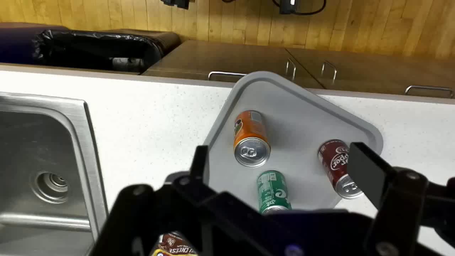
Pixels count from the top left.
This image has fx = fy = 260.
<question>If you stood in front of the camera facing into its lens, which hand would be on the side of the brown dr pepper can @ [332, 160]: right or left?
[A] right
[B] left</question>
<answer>B</answer>
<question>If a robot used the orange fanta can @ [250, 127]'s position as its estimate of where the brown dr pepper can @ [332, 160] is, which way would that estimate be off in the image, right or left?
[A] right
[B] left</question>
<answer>B</answer>
